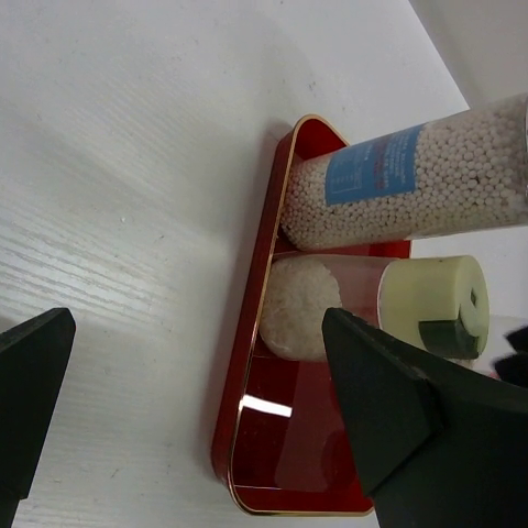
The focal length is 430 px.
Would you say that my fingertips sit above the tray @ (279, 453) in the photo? yes
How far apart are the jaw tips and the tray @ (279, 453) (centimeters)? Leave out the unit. 15.4
